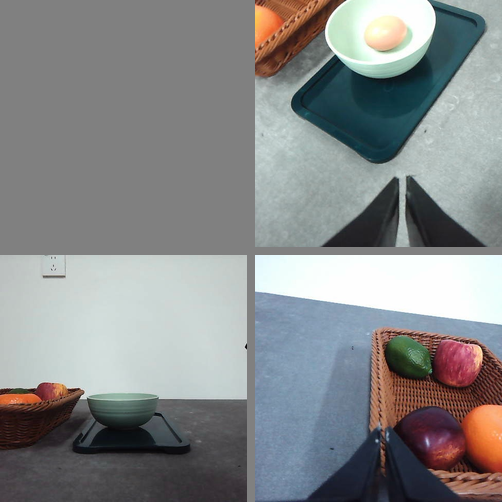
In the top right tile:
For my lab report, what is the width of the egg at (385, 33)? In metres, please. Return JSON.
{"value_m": 0.057}
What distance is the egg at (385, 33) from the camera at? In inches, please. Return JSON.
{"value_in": 12.0}
